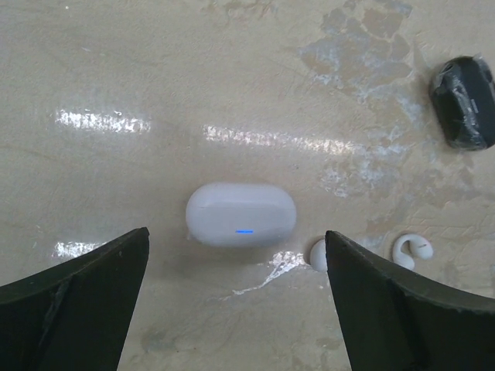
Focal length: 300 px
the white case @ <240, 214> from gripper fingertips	3 cm.
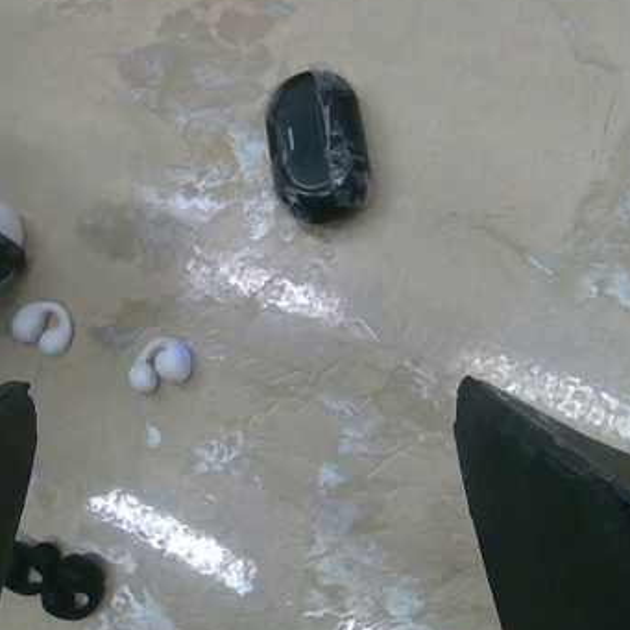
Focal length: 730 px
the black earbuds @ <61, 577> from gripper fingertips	19 cm.
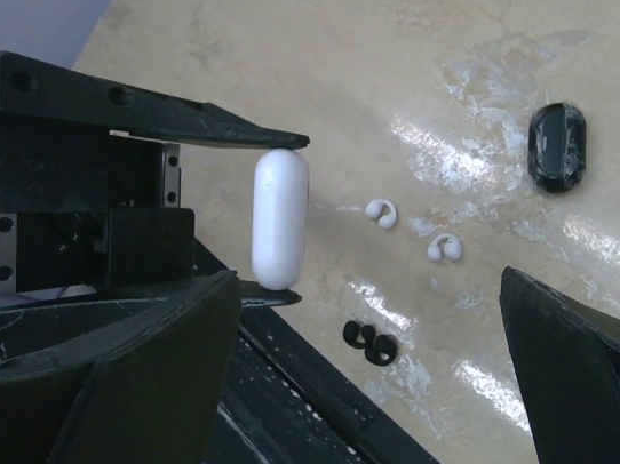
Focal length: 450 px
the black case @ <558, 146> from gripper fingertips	22 cm.
